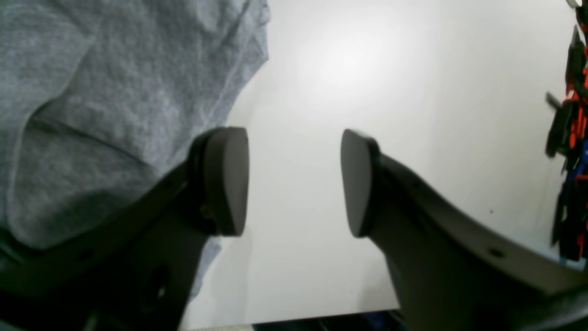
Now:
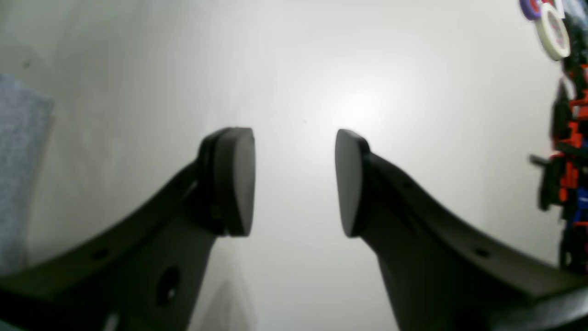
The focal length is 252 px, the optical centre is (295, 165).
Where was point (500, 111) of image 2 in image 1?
[527, 36]
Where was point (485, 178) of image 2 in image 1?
[500, 108]
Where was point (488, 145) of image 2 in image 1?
[509, 72]
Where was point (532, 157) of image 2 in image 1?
[548, 95]
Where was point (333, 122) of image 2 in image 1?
out of view
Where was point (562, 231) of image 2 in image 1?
[562, 184]
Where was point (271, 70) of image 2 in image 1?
out of view
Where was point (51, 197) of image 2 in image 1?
out of view
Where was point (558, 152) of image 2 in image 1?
[572, 96]
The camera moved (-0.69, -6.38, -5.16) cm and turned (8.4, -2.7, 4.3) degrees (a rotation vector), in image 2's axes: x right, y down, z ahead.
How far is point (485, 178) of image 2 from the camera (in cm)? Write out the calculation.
Same point in image 1: (500, 108)
Lens distortion: small
Without the rotation = (500, 108) rotated by (-8.4, 2.7, -4.3) degrees = (511, 129)
Parallax in y = 129 - 178 = -49 px
Pixels from centre = 129 - 165 = -36 px
Depth = (focal length * move down - pixels from centre * move ahead) / parallax = (252 * (-6.38) - (-36) * (-5.16)) / (-49) = (-1607.76 - 185.76) / (-49) = -1793.52 / (-49) = 36.6 cm
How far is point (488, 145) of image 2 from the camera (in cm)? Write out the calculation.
Same point in image 1: (509, 72)
Lens distortion: small
Without the rotation = (509, 72) rotated by (-8.4, 2.7, -4.3) degrees = (513, 93)
Parallax in y = 93 - 145 = -52 px
Pixels from centre = 93 - 165 = -72 px
Depth = (focal length * move down - pixels from centre * move ahead) / parallax = (252 * (-6.38) - (-72) * (-5.16)) / (-52) = (-1607.76 - 371.52) / (-52) = -1979.28 / (-52) = 38.1 cm
